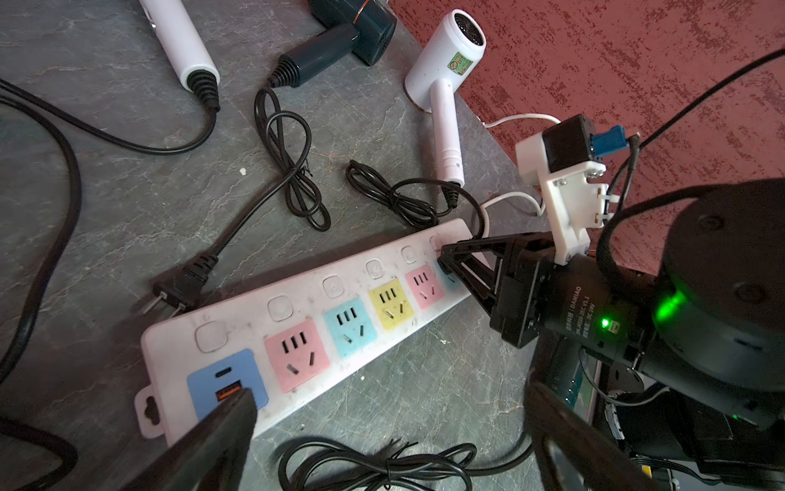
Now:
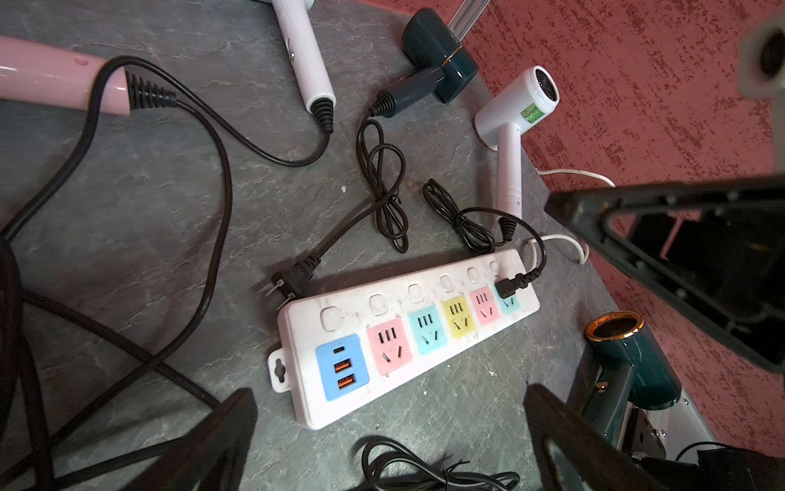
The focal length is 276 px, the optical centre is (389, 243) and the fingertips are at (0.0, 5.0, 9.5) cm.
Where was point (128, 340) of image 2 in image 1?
out of view
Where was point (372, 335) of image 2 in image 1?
[272, 346]
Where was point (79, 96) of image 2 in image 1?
out of view
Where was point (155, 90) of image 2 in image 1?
out of view
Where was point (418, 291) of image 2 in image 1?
[337, 284]
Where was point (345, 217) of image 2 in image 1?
[248, 203]
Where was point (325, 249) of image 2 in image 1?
[223, 244]
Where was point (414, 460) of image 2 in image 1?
[350, 455]
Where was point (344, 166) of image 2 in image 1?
[243, 146]
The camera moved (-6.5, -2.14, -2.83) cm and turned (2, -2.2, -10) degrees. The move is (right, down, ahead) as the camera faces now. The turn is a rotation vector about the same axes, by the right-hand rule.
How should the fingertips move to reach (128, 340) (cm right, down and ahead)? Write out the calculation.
Same point in image 1: out of view, so can't triangulate
Depth by eye ≈ 15.9 cm
Right of the camera ≈ -15.1 cm
Down from the camera ≈ 5.2 cm
Offset = (right, down, depth) - fingertips = (-15.1, 5.2, 15.9) - (0.0, 5.0, 9.5) = (-15.1, 0.2, 6.4) cm
Between the fingers? no
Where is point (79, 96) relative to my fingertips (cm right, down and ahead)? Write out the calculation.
Same point in image 1: out of view, so can't triangulate
Depth by eye ≈ 17.5 cm
Right of the camera ≈ -19.7 cm
Down from the camera ≈ -8.7 cm
Offset = (right, down, depth) - fingertips = (-19.7, -8.7, 17.5) - (0.0, 5.0, 9.5) = (-19.7, -13.7, 8.0) cm
Between the fingers? no
